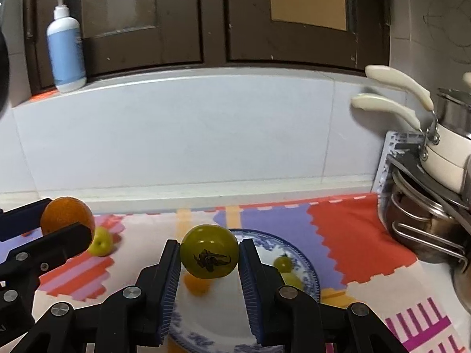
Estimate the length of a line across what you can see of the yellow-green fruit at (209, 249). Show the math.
Actual span ≈ 2.6 cm
Edge pixels: (209, 224), (209, 278)
Span in the image = 278 − 224 = 54 px
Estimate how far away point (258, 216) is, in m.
0.421
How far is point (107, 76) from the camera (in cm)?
39.2
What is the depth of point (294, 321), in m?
0.062
